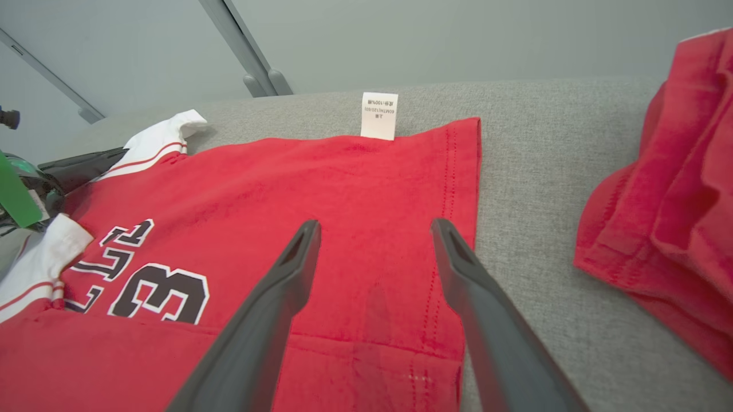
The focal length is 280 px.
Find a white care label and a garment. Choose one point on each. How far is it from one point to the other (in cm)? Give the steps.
White care label: pixel (378, 102), depth ~ 18.9 cm
Garment: pixel (192, 219), depth ~ 20.1 cm
Gap across the image ~ 15.5 cm
Depth gap = 20.1 - 18.9 = 1.2 cm
Straight-line distance = sqrt(gap across the image**2 + depth gap**2) = sqrt(15.5**2 + 1.2**2) = 15.5 cm
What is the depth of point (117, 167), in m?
0.279
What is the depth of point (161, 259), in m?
0.192
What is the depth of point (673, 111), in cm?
9.8
